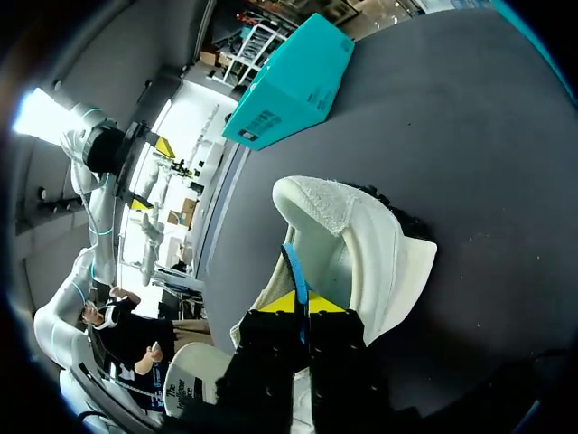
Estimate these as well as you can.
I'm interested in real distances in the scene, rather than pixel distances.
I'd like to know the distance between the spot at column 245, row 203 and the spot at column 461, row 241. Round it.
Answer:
52cm
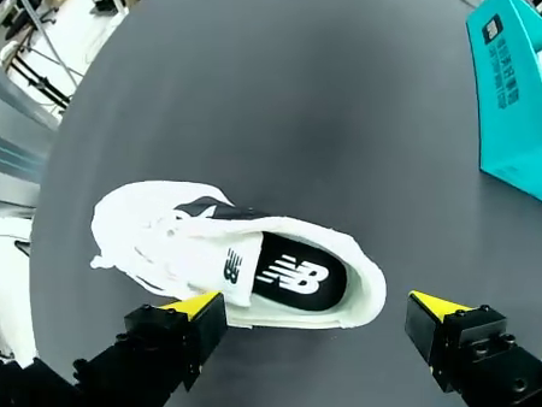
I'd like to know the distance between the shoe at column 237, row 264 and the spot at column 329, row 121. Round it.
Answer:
20cm
